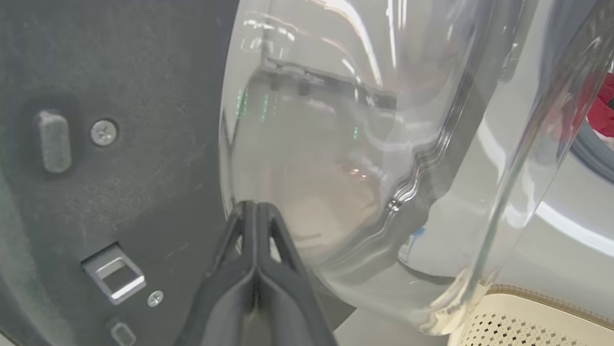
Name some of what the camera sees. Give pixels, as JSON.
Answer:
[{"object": "glass bowl", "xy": [384, 74]}]

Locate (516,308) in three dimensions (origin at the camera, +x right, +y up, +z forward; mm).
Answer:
(253, -166, 500)

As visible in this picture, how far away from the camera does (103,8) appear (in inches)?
3.79

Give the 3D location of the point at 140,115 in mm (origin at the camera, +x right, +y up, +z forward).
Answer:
(-52, 18, 112)

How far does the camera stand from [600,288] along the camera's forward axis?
479 millimetres

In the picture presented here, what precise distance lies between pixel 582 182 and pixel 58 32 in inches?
20.09

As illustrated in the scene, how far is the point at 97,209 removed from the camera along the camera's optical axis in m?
0.117

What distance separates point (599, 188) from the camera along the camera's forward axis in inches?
17.36

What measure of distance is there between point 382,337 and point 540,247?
239 mm

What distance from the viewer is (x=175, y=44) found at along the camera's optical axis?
111 millimetres

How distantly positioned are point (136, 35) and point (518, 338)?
1.900ft

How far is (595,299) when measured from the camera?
1.597 feet

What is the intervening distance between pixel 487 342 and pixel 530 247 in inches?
5.57

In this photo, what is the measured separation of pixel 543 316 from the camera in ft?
1.621

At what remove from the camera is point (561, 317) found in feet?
1.598
